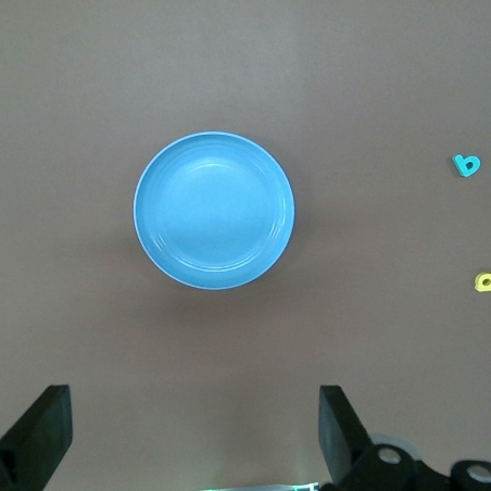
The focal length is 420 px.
How far am I from the blue plate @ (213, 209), measured at the fingertips (inches)? Roughly is fine. Digits only.
=> 15
